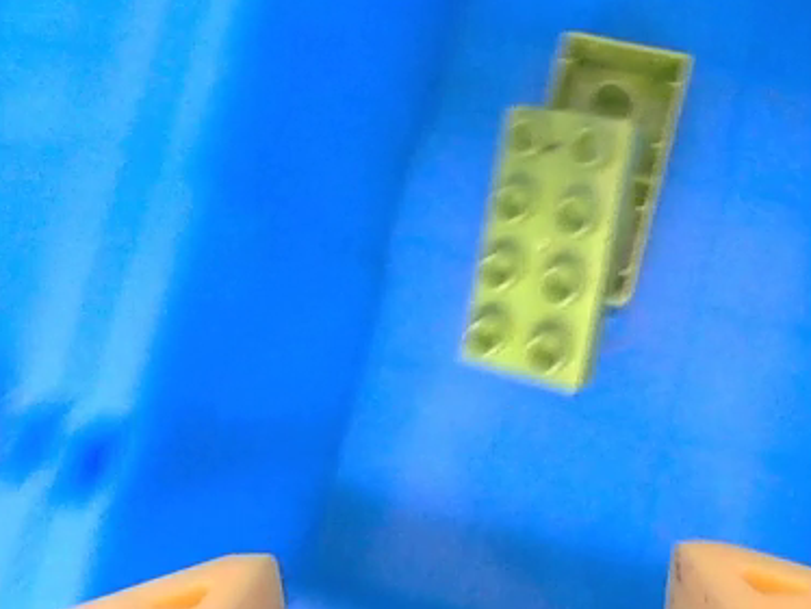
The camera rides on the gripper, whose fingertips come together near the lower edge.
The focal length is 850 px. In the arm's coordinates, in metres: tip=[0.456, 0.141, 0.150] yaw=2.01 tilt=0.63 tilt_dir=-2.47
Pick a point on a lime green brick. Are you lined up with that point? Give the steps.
Lime green brick: pixel (560, 189)
Spot straight below the gripper: (556, 486)
Error right in the picture ≈ 0.007 m
Error up in the picture ≈ 0.071 m
Picture right, in the arm's axes = (cos(yaw), sin(yaw)) = (cos(2.01), sin(2.01)) = (-0.425, 0.905)
Picture up, in the arm's axes = (-sin(yaw), cos(yaw)) = (-0.905, -0.425)
Move = error right · picture right + error up · picture up = 0.007 · (-0.425, 0.905) + 0.071 · (-0.905, -0.425) = (-0.067, -0.024) m
Goal = tip + move = (0.456, 0.141) + (-0.067, -0.024) = (0.389, 0.117) m
Length of the move = √((-0.067)² + (-0.024)²) = 0.071 m
Lined up (within 0.02 m)? 0.071 ≥ 0.02, so no
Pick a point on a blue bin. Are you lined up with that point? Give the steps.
Blue bin: pixel (155, 40)
Spot straight below the gripper: (556, 486)
Error right in the picture ≈ -0.053 m
Error up in the picture ≈ 0.079 m
Picture right, in the arm's axes = (cos(yaw), sin(yaw)) = (cos(2.01), sin(2.01)) = (-0.425, 0.905)
Picture up, in the arm's axes = (-sin(yaw), cos(yaw)) = (-0.905, -0.425)
Move = error right · picture right + error up · picture up = -0.053 · (-0.425, 0.905) + 0.079 · (-0.905, -0.425) = (-0.049, -0.082) m
Goal = tip + move = (0.456, 0.141) + (-0.049, -0.082) = (0.407, 0.059) m
Length of the move = √((-0.049)² + (-0.082)²) = 0.096 m
Lined up (within 0.02 m)? 0.096 ≥ 0.02, so no
